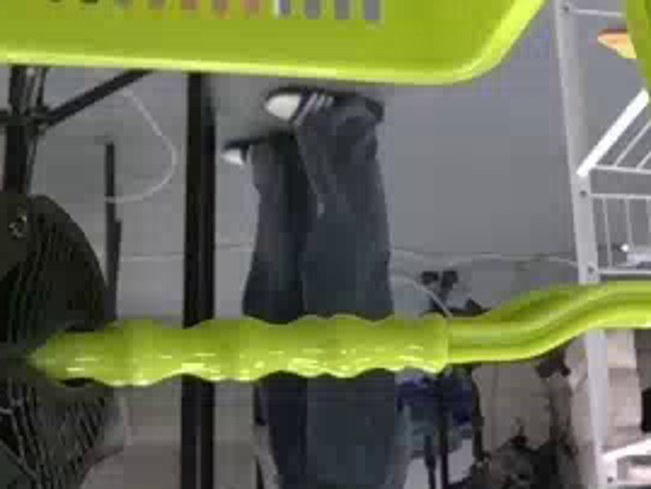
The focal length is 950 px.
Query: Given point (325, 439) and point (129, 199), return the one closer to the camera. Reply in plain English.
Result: Point (325, 439) is in front.
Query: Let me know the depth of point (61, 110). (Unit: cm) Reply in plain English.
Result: I'd say 129 cm.
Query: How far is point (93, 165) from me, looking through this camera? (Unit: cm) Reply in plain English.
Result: About 230 cm from the camera.
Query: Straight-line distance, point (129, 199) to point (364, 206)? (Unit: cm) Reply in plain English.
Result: I'd say 72 cm.
